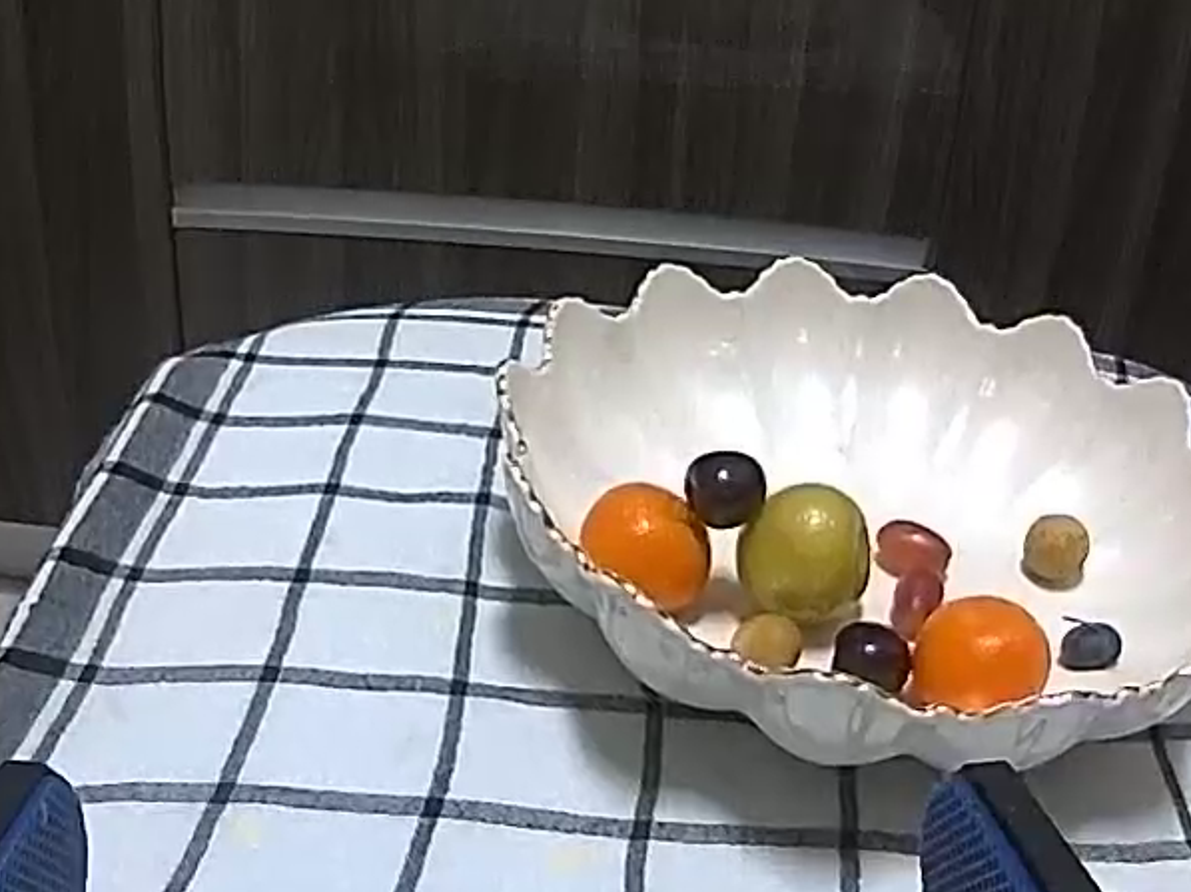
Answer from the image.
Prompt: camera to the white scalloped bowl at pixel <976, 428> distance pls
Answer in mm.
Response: 502 mm.

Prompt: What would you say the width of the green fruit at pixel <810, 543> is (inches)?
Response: Around 1.7 in across.

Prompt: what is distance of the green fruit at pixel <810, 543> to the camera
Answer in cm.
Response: Looks like 39.2 cm.

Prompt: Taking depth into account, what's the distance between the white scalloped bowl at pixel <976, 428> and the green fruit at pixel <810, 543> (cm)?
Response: Estimated: 15.6 cm.

